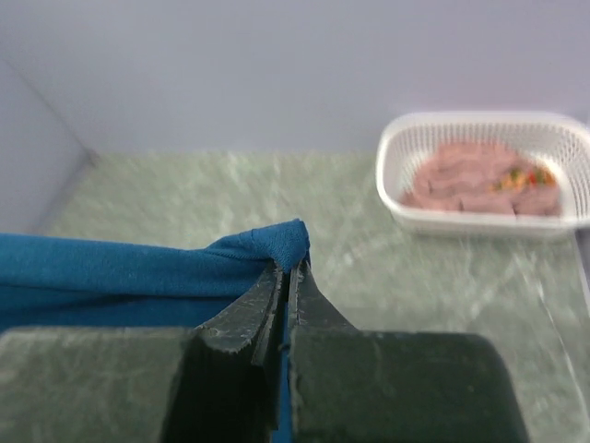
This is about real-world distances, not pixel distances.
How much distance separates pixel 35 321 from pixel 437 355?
0.667 ft

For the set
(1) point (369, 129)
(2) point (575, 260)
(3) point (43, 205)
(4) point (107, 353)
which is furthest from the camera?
(3) point (43, 205)

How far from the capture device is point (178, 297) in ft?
0.528

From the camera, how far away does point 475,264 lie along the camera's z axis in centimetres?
60.7

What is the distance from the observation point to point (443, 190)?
666 mm

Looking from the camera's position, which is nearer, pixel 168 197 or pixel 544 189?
pixel 544 189

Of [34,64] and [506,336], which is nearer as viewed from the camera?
[506,336]

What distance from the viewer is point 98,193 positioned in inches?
35.64

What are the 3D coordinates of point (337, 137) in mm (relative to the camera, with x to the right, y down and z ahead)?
(78, -180, 797)

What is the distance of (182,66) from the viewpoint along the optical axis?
0.720 m

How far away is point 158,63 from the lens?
0.724m

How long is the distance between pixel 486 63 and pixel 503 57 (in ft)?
0.085

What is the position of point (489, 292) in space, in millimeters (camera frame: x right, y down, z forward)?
(301, 116, 577)

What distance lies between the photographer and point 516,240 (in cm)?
61.7

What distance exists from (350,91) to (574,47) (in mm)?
355

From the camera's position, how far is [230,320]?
0.270 feet

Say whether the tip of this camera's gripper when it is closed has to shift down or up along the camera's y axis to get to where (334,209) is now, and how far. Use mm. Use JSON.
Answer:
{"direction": "up", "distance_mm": 38}

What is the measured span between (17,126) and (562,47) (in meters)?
1.115

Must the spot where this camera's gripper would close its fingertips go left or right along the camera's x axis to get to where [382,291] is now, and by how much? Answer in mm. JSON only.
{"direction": "right", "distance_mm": 140}

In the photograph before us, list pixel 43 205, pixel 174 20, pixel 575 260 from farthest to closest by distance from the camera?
pixel 43 205 → pixel 174 20 → pixel 575 260

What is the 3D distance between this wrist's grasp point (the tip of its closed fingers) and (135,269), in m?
0.067

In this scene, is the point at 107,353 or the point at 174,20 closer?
the point at 107,353

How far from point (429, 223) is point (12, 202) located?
3.032ft

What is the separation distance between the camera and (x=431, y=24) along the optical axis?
56.1 centimetres

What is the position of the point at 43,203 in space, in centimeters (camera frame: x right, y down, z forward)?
(-66.0, -4.2, 91.4)

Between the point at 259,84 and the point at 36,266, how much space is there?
63.6 cm

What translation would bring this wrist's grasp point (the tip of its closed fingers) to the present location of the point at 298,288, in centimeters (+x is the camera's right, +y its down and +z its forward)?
(0.4, 0.1, -4.4)
